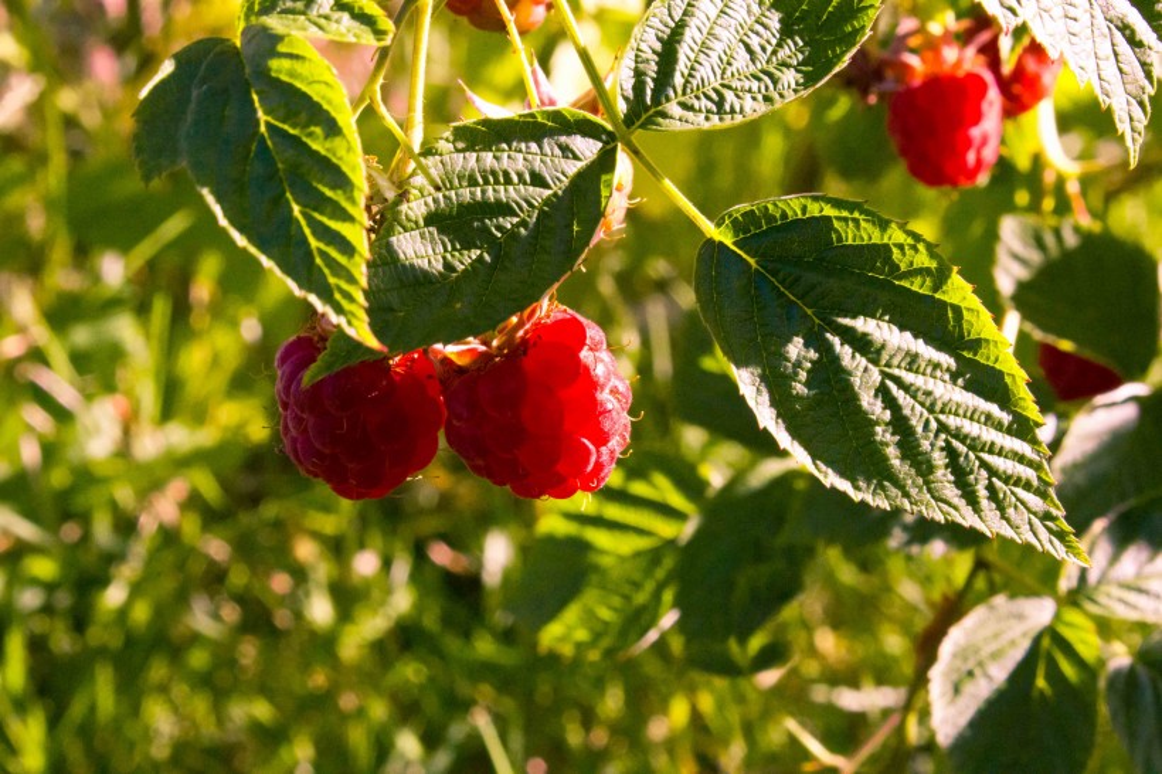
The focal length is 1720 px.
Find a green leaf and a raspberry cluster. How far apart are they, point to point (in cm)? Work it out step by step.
Green leaf: at (879, 367), depth ≈ 17.4 cm
Raspberry cluster: at (488, 414), depth ≈ 18.3 cm
Gap in the image plane ≈ 4.0 cm
Depth gap = 18.3 − 17.4 = 0.9 cm
Distance = √(gap in the image plane² + depth gap²) = √(4.0² + 0.9²) = 4.1 cm
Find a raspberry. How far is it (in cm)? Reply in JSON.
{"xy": [542, 410], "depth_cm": 18.5}
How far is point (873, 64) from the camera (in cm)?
24.2
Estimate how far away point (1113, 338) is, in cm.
24.6
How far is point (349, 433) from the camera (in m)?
0.18
